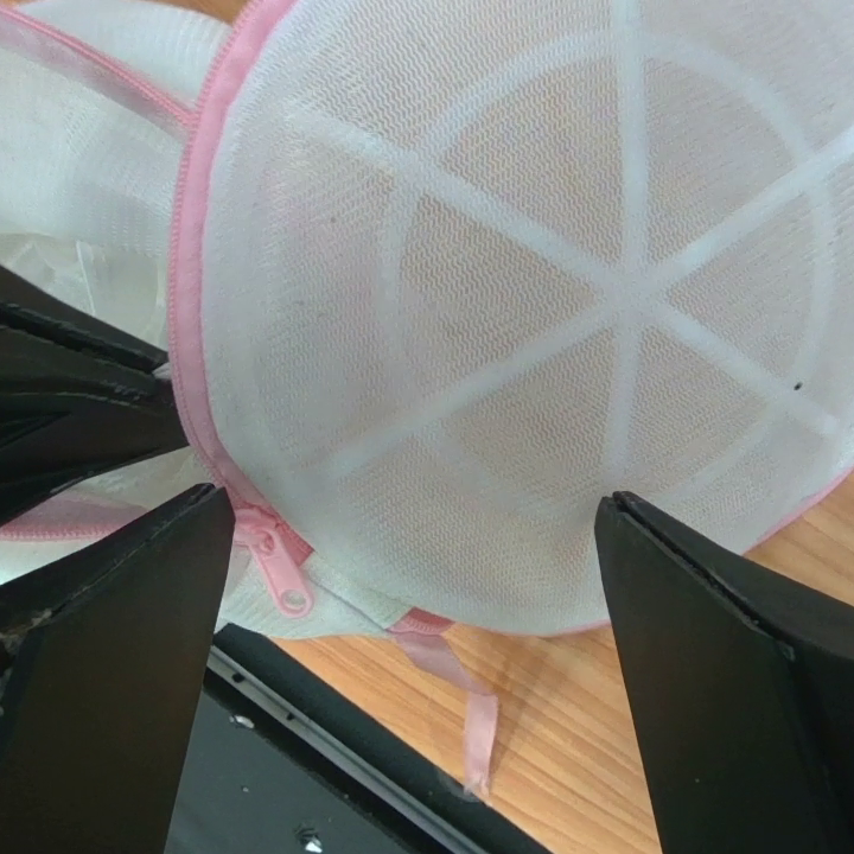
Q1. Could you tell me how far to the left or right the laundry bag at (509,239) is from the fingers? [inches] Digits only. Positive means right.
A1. +0.7

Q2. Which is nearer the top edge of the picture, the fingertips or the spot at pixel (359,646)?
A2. the fingertips

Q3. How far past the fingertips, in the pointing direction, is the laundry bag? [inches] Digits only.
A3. 1.2

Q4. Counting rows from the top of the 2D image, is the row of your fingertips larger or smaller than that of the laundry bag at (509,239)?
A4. larger

